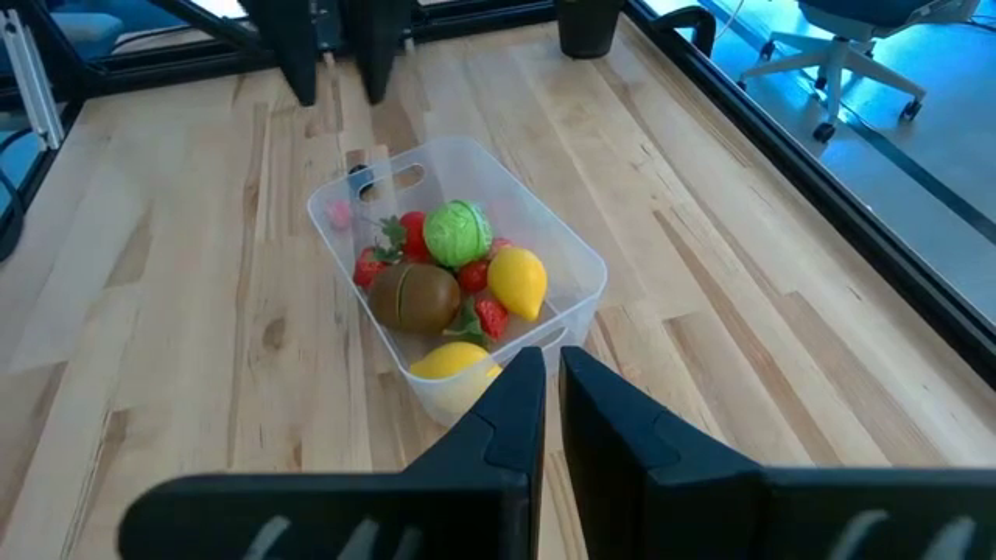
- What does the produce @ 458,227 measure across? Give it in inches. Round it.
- 2 inches
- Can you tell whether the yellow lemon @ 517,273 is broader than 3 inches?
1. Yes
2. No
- 2.
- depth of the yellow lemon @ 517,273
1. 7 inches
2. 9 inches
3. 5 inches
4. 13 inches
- 4.
